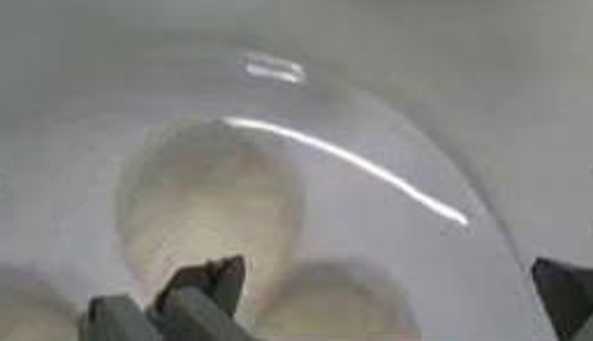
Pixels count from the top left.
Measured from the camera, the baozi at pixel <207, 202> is 36 centimeters away.
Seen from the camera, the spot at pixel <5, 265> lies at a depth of 35 centimeters.
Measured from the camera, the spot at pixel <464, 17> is 40 centimeters away.
